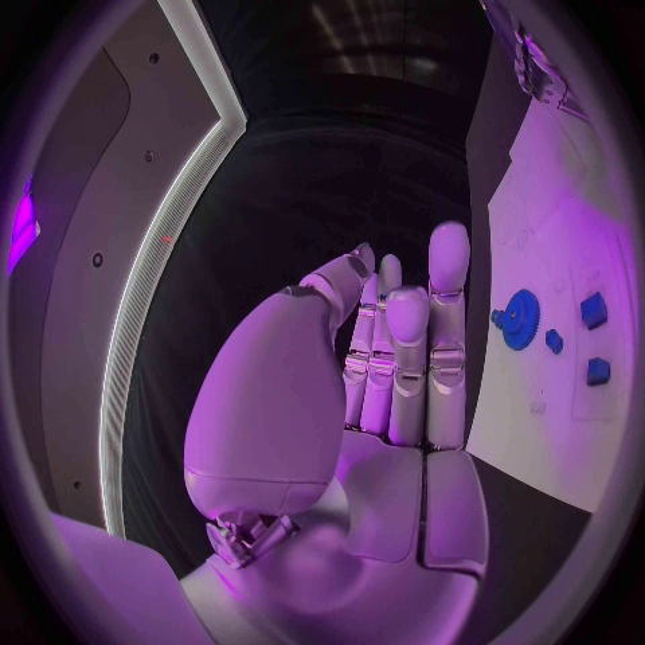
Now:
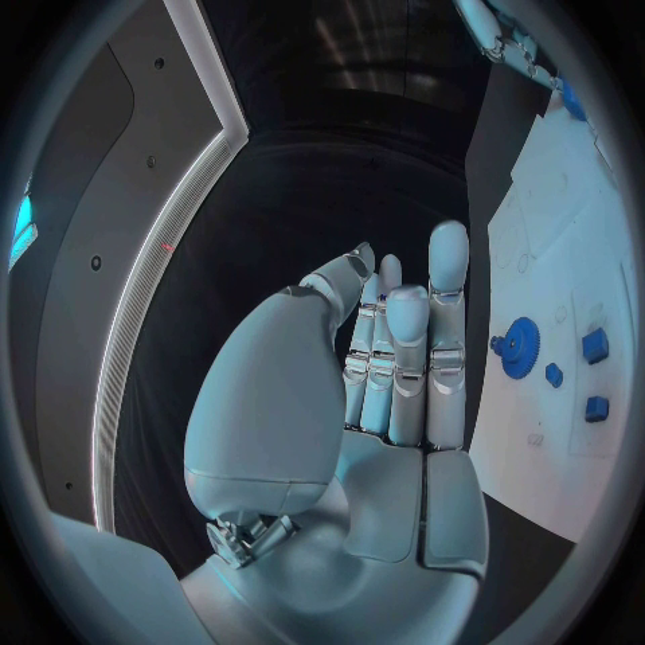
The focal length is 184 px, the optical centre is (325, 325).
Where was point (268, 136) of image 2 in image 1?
[266, 123]
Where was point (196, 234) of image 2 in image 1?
[197, 225]
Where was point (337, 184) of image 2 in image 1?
[337, 169]
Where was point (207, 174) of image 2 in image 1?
[206, 164]
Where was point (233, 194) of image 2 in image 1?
[232, 183]
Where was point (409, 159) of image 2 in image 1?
[409, 142]
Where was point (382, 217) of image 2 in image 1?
[382, 200]
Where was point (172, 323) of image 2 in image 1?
[175, 314]
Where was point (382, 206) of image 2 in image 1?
[382, 189]
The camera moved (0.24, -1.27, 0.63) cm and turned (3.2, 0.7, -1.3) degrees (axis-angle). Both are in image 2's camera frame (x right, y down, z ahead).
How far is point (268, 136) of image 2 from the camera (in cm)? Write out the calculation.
In image 1: (266, 123)
Lens distortion: too large to triangulate
Depth ~ 119.5 cm
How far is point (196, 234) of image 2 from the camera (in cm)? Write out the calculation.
In image 1: (197, 225)
Lens distortion: too large to triangulate
Depth ~ 103.1 cm
